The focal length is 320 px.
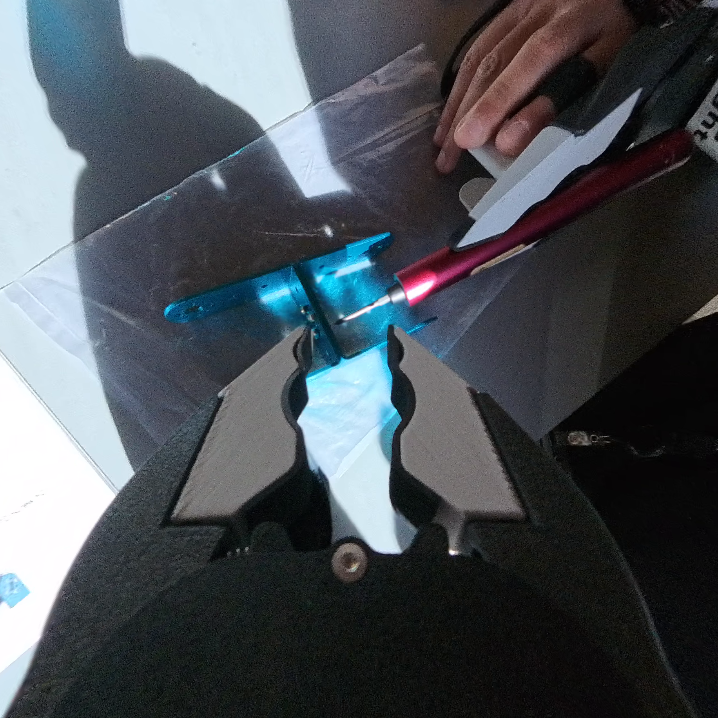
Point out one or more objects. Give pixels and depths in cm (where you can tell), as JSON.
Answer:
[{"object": "clear plastic bag", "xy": [182, 234]}, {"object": "screwdriver", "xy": [466, 259], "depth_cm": 16.2}, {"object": "dark mat", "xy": [588, 328], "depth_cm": 23.3}, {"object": "blue metal bracket", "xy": [279, 295], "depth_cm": 17.5}]

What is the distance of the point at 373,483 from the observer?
0.169 metres

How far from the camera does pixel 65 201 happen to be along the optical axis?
15.8cm

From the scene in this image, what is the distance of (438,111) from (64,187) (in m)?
0.246

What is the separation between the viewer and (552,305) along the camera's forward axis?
0.228m

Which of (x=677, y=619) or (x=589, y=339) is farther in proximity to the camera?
(x=589, y=339)

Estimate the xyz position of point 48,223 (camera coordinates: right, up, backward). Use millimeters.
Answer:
(-153, 67, -154)

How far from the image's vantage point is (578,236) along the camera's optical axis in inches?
9.82

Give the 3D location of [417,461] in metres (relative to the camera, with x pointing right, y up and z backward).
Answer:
(0.014, -0.024, -0.073)

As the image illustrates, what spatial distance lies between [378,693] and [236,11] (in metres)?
0.334

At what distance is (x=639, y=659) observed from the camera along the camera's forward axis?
0.045m

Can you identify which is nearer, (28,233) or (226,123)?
(28,233)

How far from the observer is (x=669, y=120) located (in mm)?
173

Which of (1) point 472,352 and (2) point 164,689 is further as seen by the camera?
(1) point 472,352

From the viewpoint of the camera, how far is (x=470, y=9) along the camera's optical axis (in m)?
0.274

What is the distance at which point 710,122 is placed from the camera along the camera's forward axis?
174mm

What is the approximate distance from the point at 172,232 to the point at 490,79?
0.194 meters

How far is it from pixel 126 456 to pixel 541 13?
30.7 centimetres
